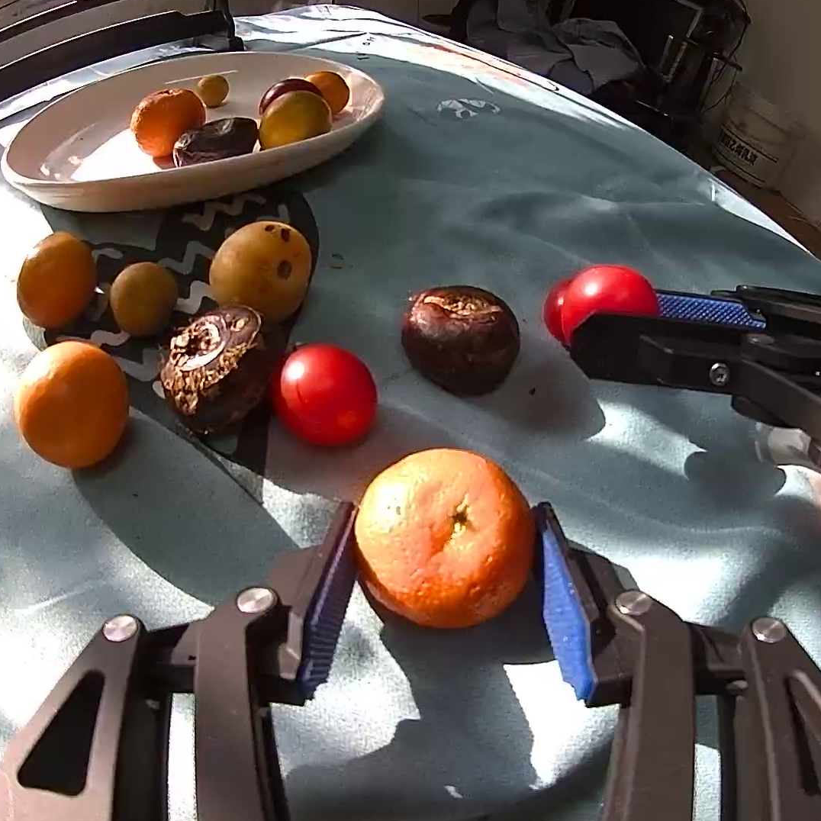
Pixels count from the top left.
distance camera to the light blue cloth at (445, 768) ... 0.088 m
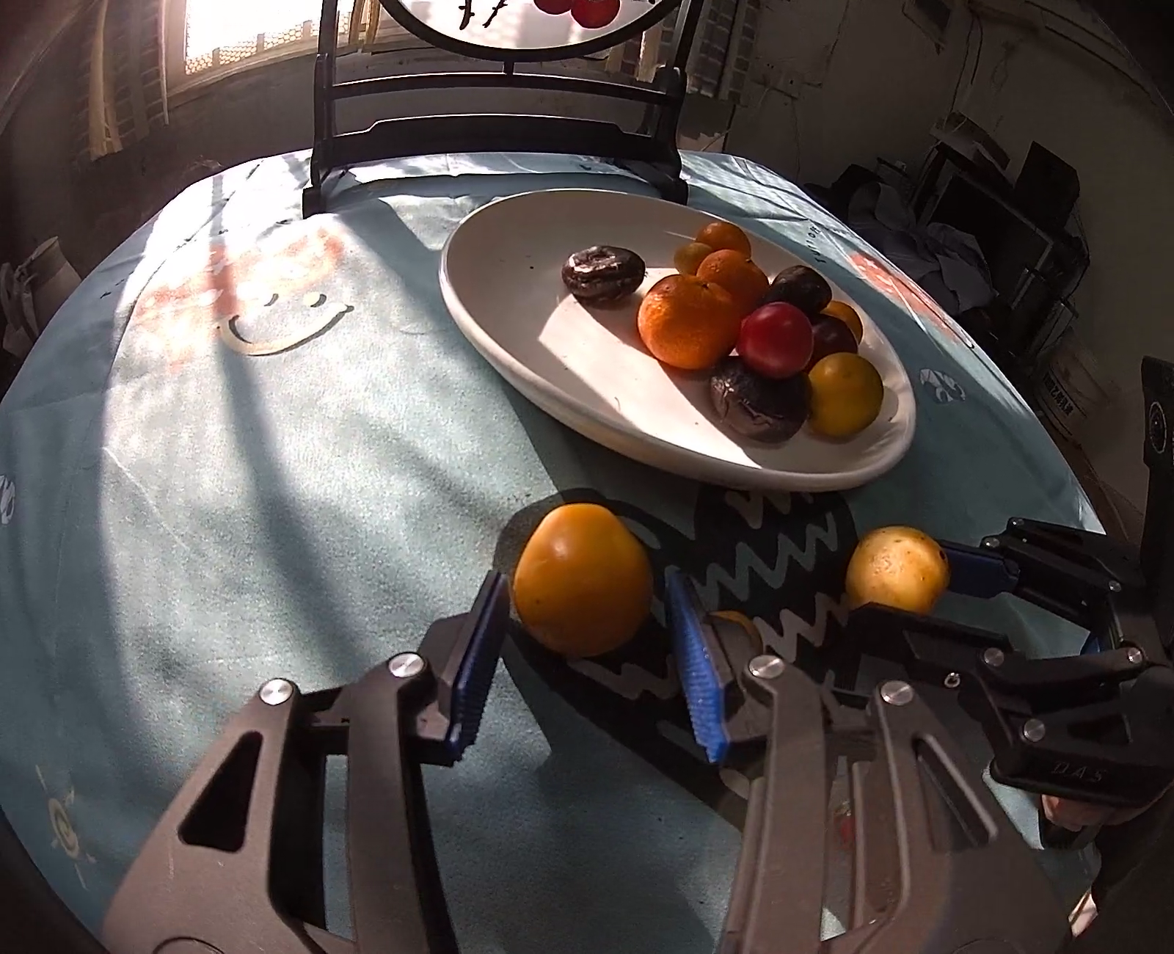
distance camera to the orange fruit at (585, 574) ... 0.108 m
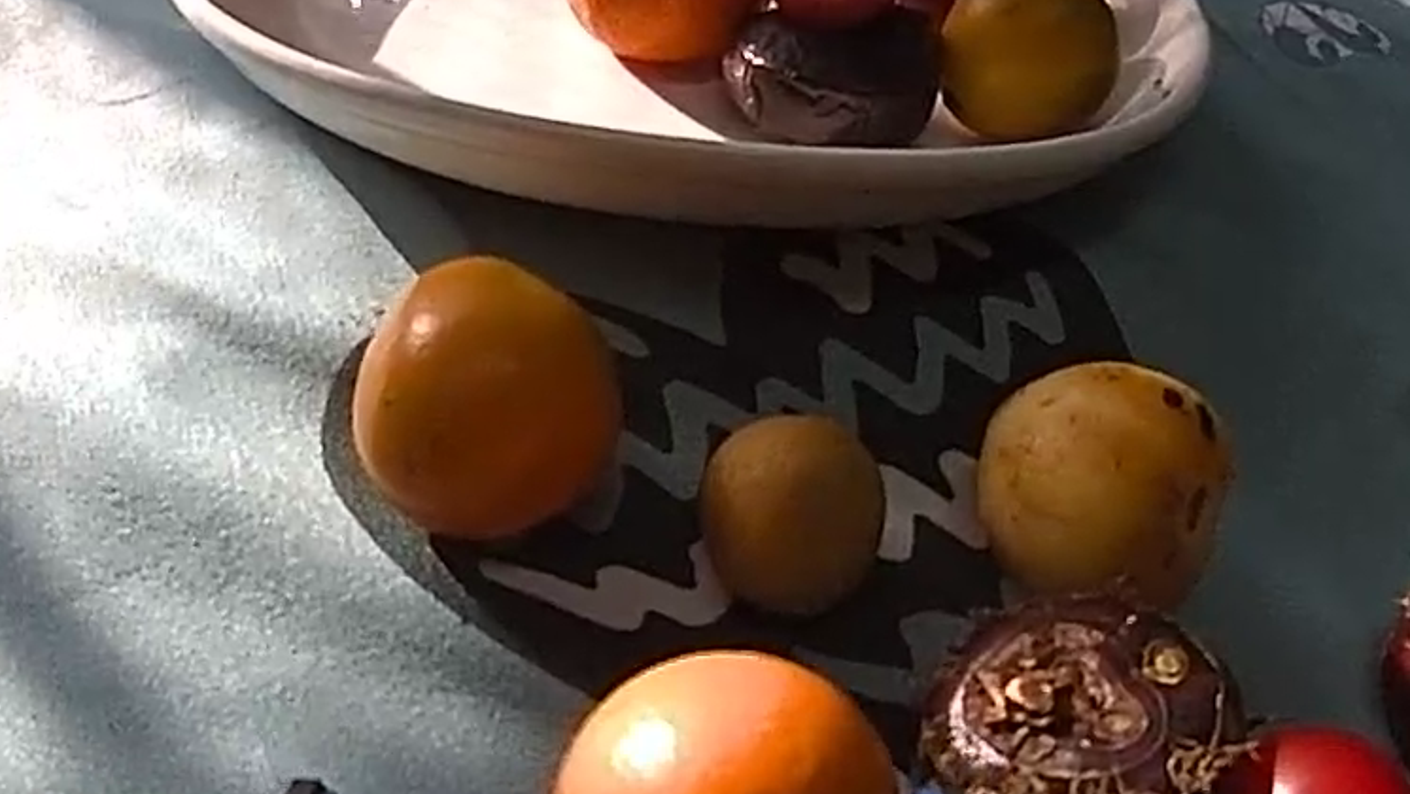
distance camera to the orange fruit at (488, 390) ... 0.152 m
